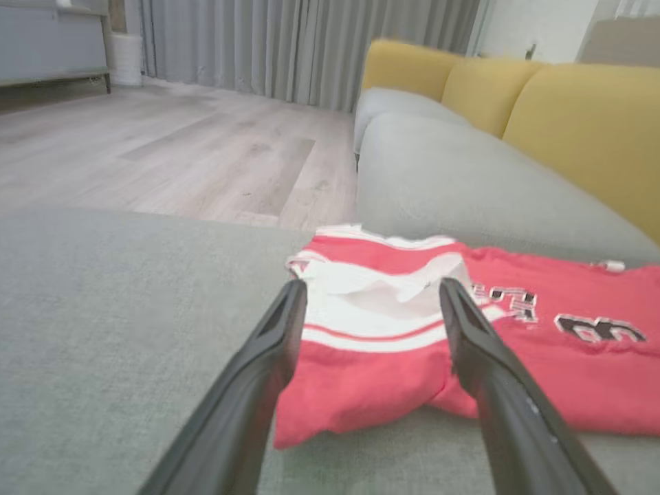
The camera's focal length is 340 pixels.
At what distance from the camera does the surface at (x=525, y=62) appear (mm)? 1424 mm
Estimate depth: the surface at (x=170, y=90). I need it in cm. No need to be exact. 292 cm
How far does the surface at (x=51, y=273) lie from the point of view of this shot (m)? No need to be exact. 0.25 m
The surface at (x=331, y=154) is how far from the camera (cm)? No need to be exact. 196 cm
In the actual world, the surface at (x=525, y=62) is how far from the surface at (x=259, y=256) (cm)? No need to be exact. 169 cm
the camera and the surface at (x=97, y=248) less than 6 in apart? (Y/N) N
